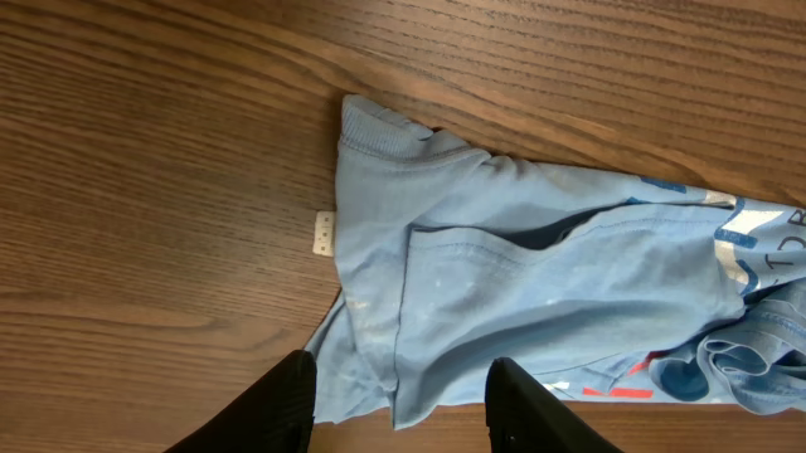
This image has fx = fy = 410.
As seen in the frame, on which horizontal side of the fingertips is the small white tag at (325, 218)?
Answer:
left
left or right: gripper position relative to the garment at (581, 271) in the image?
Answer:
left
